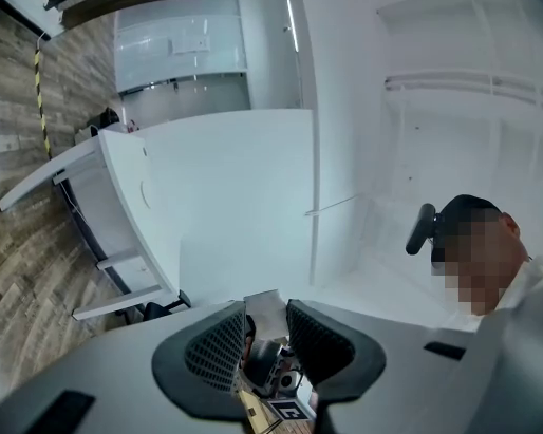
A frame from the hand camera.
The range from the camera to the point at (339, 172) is 163 centimeters.
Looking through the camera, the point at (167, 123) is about 86 centimeters away.
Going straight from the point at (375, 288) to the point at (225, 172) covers 293 centimeters.
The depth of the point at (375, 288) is 235 centimeters.
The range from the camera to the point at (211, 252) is 139 centimeters.
